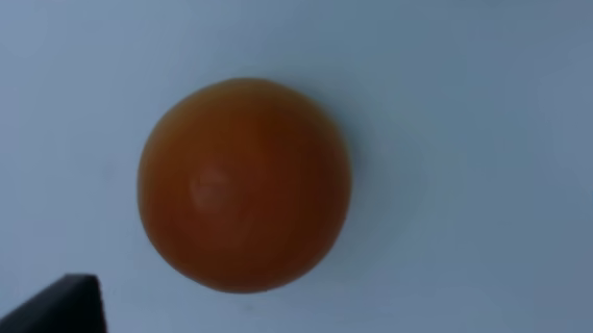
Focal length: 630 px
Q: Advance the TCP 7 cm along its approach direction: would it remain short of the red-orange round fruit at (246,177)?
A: No.
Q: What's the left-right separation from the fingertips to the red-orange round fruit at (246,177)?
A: 2.8 cm left.
